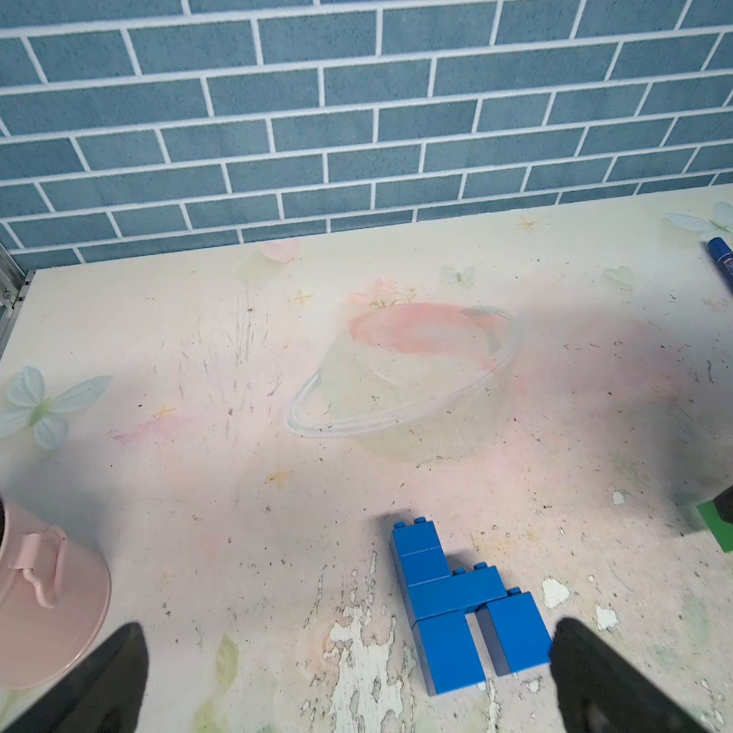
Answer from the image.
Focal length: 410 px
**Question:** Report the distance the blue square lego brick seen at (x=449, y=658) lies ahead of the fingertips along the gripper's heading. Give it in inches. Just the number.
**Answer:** 4

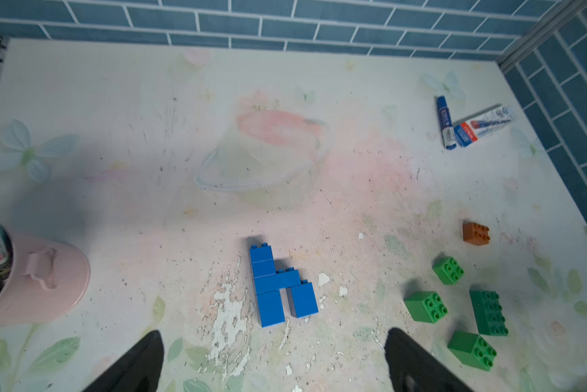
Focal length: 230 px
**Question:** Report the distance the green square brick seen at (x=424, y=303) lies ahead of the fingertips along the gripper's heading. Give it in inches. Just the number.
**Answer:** 7

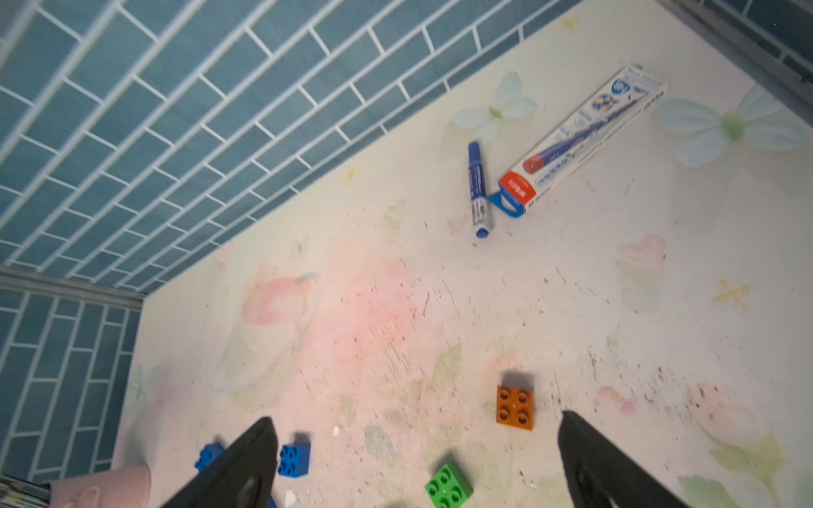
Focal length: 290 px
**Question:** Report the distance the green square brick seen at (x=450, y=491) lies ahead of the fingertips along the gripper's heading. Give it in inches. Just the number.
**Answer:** 3

